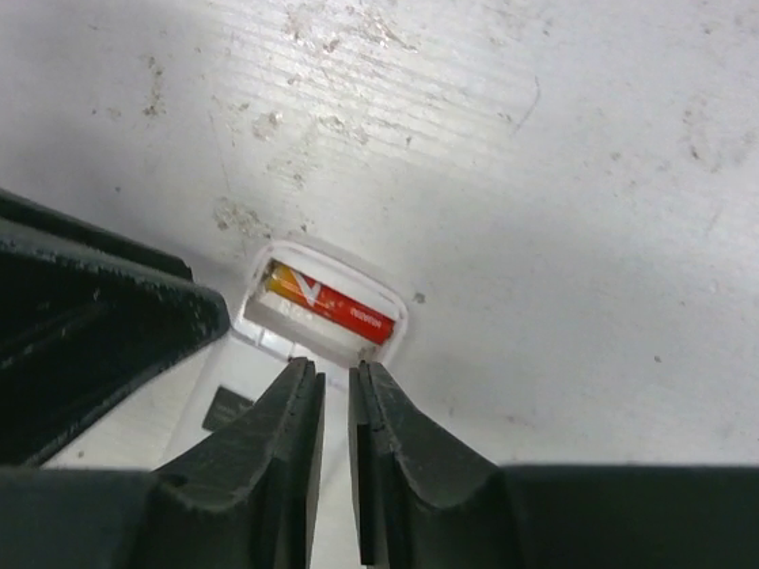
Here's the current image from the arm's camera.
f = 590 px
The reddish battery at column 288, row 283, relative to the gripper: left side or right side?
Left
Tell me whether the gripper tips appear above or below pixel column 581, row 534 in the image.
Above
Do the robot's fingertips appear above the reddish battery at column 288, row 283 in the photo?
No
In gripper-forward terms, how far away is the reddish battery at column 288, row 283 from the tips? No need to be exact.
4 centimetres
